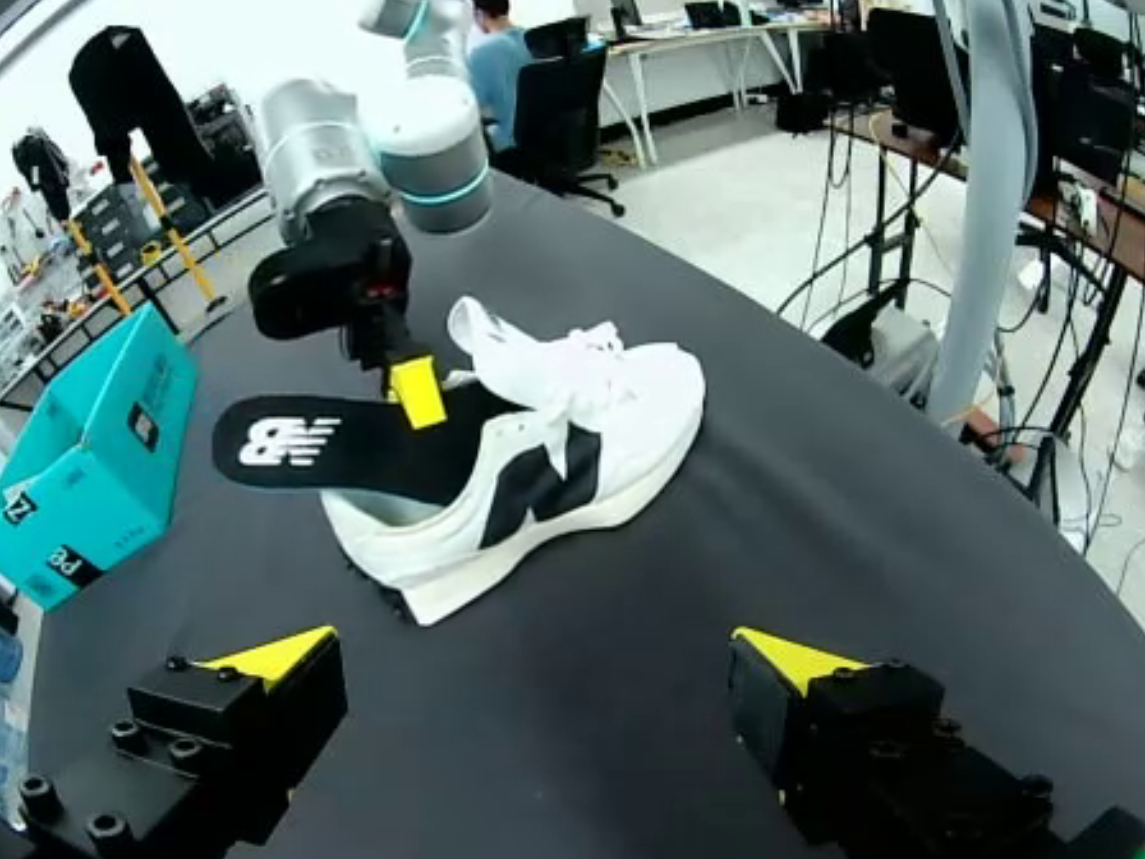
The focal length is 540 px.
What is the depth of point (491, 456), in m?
0.33
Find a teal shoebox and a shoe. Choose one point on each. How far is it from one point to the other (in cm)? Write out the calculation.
Teal shoebox: pixel (90, 479), depth ≈ 43.8 cm
Shoe: pixel (601, 428), depth ≈ 36.1 cm
Difference across the image ≈ 53.2 cm
Depth difference = 43.8 - 36.1 = 7.7 cm
Distance = √(difference across the image² + depth difference²) = √(53.2² + 7.7²) = 53.8 cm
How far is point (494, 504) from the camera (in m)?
0.33
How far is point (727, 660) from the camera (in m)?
0.29
